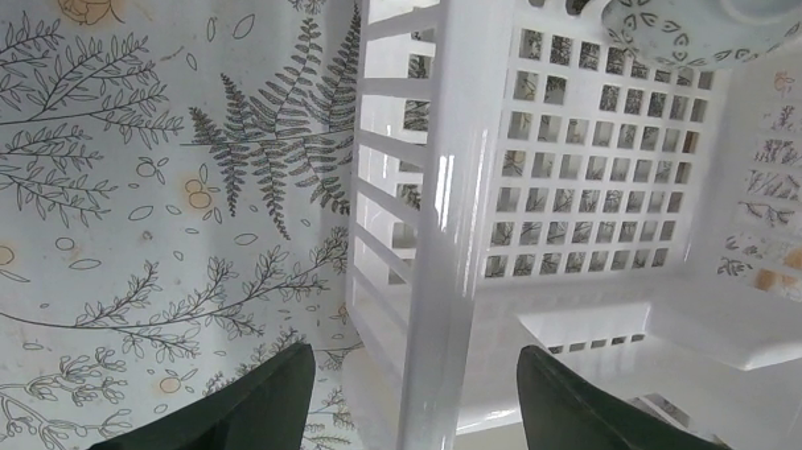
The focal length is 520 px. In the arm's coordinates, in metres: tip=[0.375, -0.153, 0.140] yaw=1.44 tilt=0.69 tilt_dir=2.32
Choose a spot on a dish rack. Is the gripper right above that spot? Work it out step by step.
Dish rack: pixel (568, 197)
Spot straight below the gripper: (412, 352)
Offset right in the picture ≈ 0.161 m
Offset up in the picture ≈ 0.012 m
Picture right, in the arm's axes = (cos(yaw), sin(yaw)) = (cos(1.44), sin(1.44)) = (0.130, 0.991)
Picture up, in the arm's axes = (-sin(yaw), cos(yaw)) = (-0.991, 0.130)
Move = offset right · picture right + offset up · picture up = 0.161 · (0.130, 0.991) + 0.012 · (-0.991, 0.130) = (0.009, 0.161) m
New position = tip + move = (0.375, -0.153) + (0.009, 0.161) = (0.384, 0.008) m
Length of the move = √(0.009² + 0.161²) = 0.161 m
Lined up (within 0.02 m)? 0.161 ≥ 0.02, so no
